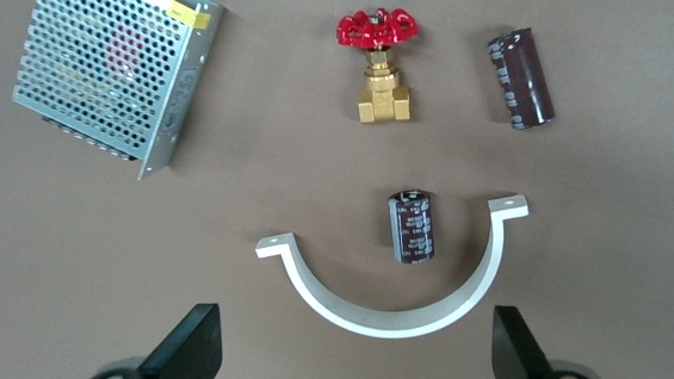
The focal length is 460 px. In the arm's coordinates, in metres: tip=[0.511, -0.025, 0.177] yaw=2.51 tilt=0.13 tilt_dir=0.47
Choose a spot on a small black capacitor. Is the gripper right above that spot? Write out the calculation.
Small black capacitor: pixel (410, 224)
Where the gripper would land: (386, 188)
Gap right in the image ≈ 0.019 m
Gap up in the image ≈ -0.019 m
Image right, in the arm's axes = (cos(yaw), sin(yaw)) = (cos(2.51), sin(2.51)) = (-0.807, 0.590)
Image up, in the arm's axes = (-sin(yaw), cos(yaw)) = (-0.590, -0.807)
Move = gap right × image right + gap up × image up = 0.019 × (-0.807, 0.590) + (-0.019) × (-0.590, -0.807) = (-0.004, 0.027) m
Target = tip + move = (0.511, -0.025) + (-0.004, 0.027) = (0.507, 0.002) m
Length of the move = √((-0.004)² + 0.027²) = 0.027 m
Lined up (within 0.02 m)? 0.027 ≥ 0.02, so no
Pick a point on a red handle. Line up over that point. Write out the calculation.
Red handle: pixel (379, 31)
Where the gripper would land: (386, 188)
Gap right in the image ≈ 0.001 m
Gap up in the image ≈ 0.111 m
Image right, in the arm's axes = (cos(yaw), sin(yaw)) = (cos(2.51), sin(2.51)) = (-0.807, 0.590)
Image up, in the arm's axes = (-sin(yaw), cos(yaw)) = (-0.590, -0.807)
Move = gap right × image right + gap up × image up = 0.001 × (-0.807, 0.590) + 0.111 × (-0.590, -0.807) = (-0.066, -0.089) m
Target = tip + move = (0.511, -0.025) + (-0.066, -0.089) = (0.445, -0.114) m
Length of the move = √((-0.066)² + (-0.089)²) = 0.111 m
Lined up already (within 0.02 m)? 0.111 ≥ 0.02, so no
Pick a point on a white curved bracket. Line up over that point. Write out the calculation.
White curved bracket: pixel (393, 322)
Where the gripper would land: (386, 188)
Gap right in the image ≈ 0.004 m
Gap up in the image ≈ -0.106 m
Image right, in the arm's axes = (cos(yaw), sin(yaw)) = (cos(2.51), sin(2.51)) = (-0.807, 0.590)
Image up, in the arm's axes = (-sin(yaw), cos(yaw)) = (-0.590, -0.807)
Move = gap right × image right + gap up × image up = 0.004 × (-0.807, 0.590) + (-0.106) × (-0.590, -0.807) = (0.059, 0.088) m
Target = tip + move = (0.511, -0.025) + (0.059, 0.088) = (0.570, 0.063) m
Length of the move = √(0.059² + 0.088²) = 0.106 m
Lined up already (within 0.02 m)? 0.106 ≥ 0.02, so no
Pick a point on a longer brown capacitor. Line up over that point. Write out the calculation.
Longer brown capacitor: pixel (523, 80)
Where the gripper would land: (386, 188)
Gap right in the image ≈ 0.092 m
Gap up in the image ≈ 0.080 m
Image right, in the arm's axes = (cos(yaw), sin(yaw)) = (cos(2.51), sin(2.51)) = (-0.807, 0.590)
Image up, in the arm's axes = (-sin(yaw), cos(yaw)) = (-0.590, -0.807)
Move = gap right × image right + gap up × image up = 0.092 × (-0.807, 0.590) + 0.080 × (-0.590, -0.807) = (-0.121, -0.010) m
Target = tip + move = (0.511, -0.025) + (-0.121, -0.010) = (0.390, -0.035) m
Length of the move = √((-0.121)² + (-0.010)²) = 0.121 m
Lined up already (within 0.02 m)? 0.121 ≥ 0.02, so no
